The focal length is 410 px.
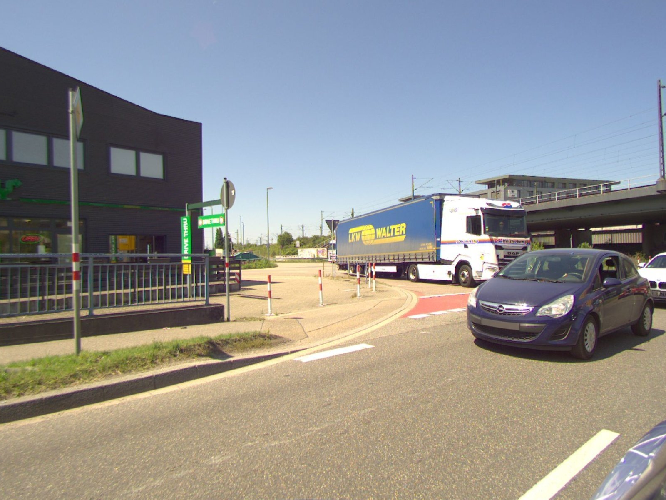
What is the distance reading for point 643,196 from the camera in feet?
130

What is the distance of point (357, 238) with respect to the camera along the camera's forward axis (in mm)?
28497

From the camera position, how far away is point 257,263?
49.2 metres

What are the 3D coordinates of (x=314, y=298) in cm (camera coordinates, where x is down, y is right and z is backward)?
(153, -59, -1350)

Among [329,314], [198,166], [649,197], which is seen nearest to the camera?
[329,314]

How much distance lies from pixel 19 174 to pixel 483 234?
17.4 m

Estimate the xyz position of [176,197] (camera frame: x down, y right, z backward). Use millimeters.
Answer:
(-2244, -6911, -17913)

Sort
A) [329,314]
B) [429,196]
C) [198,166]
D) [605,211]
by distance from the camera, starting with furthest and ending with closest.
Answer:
1. [605,211]
2. [429,196]
3. [198,166]
4. [329,314]

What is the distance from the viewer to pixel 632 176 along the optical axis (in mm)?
38473

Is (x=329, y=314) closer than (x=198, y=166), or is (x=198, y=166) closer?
(x=329, y=314)

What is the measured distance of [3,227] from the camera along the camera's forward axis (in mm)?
13169

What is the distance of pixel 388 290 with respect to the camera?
51.3 ft

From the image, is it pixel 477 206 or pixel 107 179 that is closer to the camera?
pixel 107 179

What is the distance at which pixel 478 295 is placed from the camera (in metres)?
6.49

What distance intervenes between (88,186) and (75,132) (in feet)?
40.7

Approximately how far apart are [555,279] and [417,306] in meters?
4.71

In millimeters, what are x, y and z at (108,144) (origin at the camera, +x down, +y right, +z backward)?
(-3974, -8841, -15740)

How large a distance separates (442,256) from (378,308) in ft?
33.0

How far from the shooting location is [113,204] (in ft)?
51.7

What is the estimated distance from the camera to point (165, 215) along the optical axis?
57.3 feet

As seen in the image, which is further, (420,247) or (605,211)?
(605,211)

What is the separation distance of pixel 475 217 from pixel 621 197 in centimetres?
3084

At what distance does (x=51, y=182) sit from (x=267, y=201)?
40.4m
